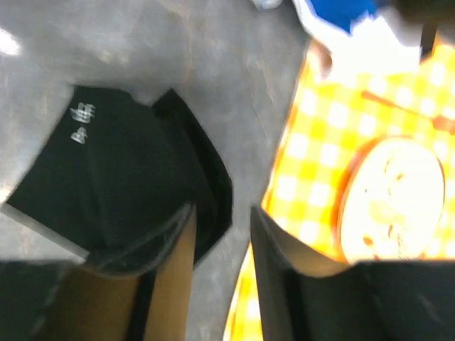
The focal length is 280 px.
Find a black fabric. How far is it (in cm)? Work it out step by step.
Location: (109, 188)
Endpoints: (55, 127), (225, 230)
Span in the image = sqrt((225 - 55)^2 + (230 - 127)^2) = 199 px
True span: about 19.1 cm
Depth = focal length * true span / span in the image = 280 * 19.1 / 199 = 26.9 cm
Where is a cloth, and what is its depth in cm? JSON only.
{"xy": [334, 118], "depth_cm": 33.8}
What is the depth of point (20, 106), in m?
0.227
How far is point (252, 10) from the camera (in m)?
0.285
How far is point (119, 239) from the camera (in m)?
0.267
